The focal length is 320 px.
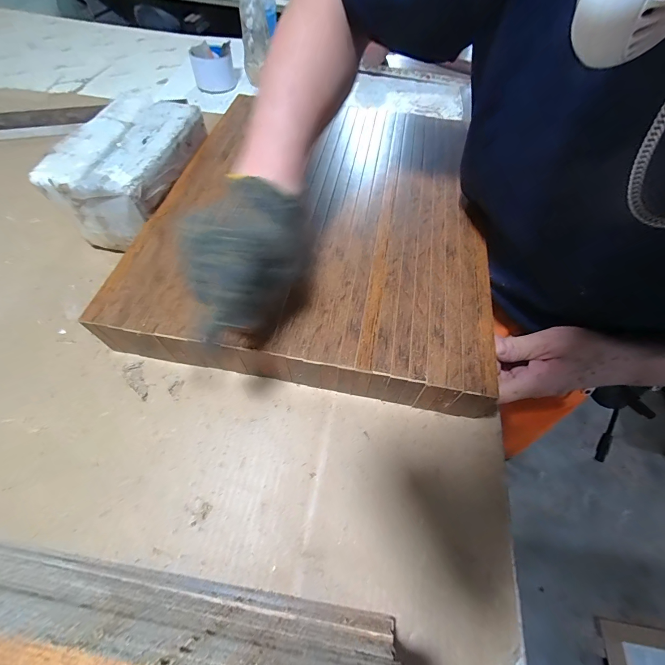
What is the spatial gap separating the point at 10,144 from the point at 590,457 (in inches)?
68.93

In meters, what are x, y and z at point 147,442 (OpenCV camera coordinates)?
(-0.174, 0.104, 0.300)

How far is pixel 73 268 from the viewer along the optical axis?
1.361 ft

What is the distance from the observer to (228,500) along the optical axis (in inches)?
10.92

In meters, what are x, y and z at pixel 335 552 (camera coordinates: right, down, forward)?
(0.002, 0.179, 0.258)

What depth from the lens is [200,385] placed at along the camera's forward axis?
1.086ft

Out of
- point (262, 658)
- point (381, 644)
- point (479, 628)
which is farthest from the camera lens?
point (479, 628)

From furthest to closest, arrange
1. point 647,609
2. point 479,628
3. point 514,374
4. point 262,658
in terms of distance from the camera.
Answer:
point 647,609 > point 514,374 > point 479,628 > point 262,658

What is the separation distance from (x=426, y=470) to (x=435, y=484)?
0.014m

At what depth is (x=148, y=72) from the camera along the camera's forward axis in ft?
2.356

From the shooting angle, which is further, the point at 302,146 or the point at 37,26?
the point at 37,26

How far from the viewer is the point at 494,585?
249 mm

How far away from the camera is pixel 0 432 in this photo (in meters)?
0.300

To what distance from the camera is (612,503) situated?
1077 mm

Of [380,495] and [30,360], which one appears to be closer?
[380,495]

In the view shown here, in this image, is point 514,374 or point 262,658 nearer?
point 262,658

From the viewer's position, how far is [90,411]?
31.5 centimetres

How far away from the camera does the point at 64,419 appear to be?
0.309 metres

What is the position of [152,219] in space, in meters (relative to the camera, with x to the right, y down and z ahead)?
(-0.209, -0.131, 0.369)

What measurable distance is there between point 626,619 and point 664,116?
134.1 cm

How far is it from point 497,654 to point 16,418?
0.454 metres

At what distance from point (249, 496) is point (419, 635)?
0.164 metres

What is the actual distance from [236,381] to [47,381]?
0.632ft
